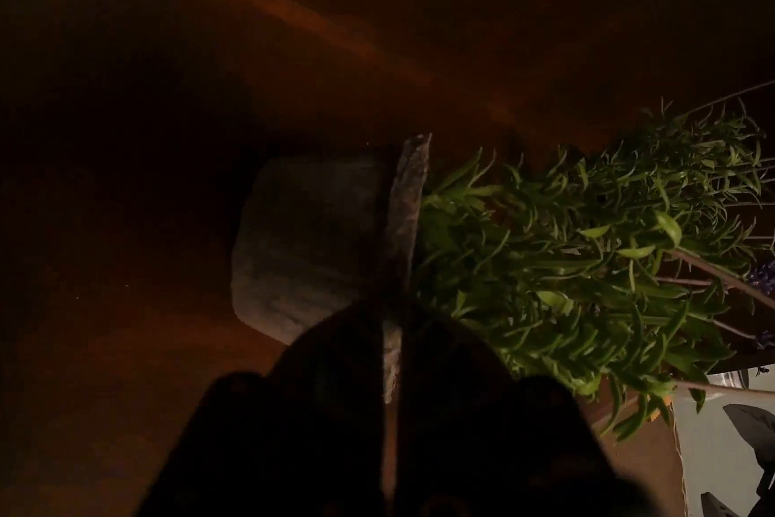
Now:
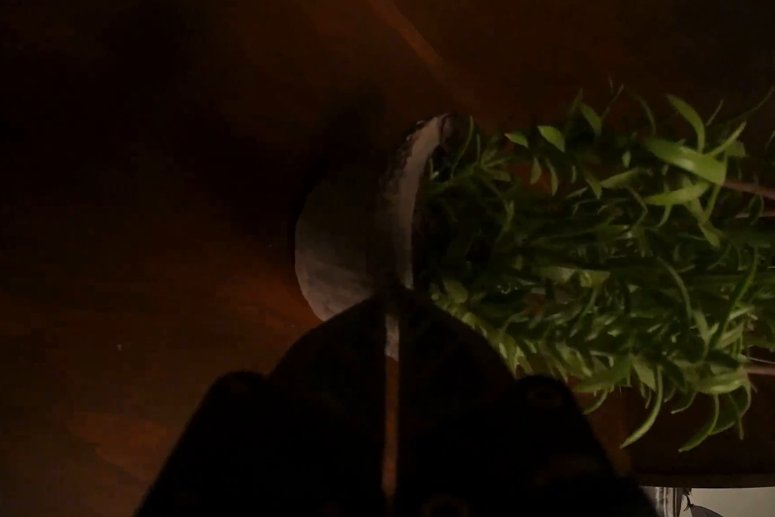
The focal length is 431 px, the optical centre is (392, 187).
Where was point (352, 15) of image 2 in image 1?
[182, 7]
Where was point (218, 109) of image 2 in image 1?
[31, 166]
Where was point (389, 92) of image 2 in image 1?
[251, 74]
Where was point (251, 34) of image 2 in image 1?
[55, 74]
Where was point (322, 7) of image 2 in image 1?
[141, 11]
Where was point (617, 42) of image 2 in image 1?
out of view
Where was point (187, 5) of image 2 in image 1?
out of view
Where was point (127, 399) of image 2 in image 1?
[19, 470]
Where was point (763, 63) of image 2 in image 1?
out of view
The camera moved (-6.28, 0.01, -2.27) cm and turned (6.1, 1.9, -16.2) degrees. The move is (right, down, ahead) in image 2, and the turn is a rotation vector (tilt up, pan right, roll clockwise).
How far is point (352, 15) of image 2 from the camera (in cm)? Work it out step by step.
Same point in image 1: (182, 7)
Lens distortion: too large to triangulate
Estimated depth ≈ 23.2 cm
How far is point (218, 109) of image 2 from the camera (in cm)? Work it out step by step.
Same point in image 1: (31, 166)
Lens distortion: too large to triangulate
Estimated depth ≈ 15.8 cm
